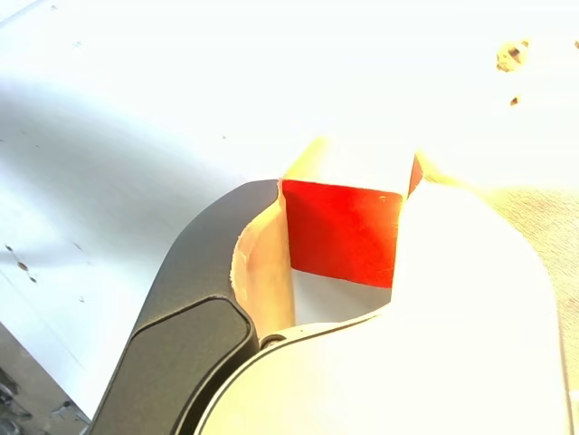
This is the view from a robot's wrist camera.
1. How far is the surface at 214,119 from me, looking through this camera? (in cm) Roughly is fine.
The surface at 214,119 sits about 16 cm away.
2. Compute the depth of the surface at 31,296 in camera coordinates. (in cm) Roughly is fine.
That's 36 cm.
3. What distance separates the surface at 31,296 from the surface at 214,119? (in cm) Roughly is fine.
Roughly 33 cm.
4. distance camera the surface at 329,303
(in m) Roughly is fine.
0.20 m.
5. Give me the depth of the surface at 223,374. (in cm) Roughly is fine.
About 6 cm from the camera.
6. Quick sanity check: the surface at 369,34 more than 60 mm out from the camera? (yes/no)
yes
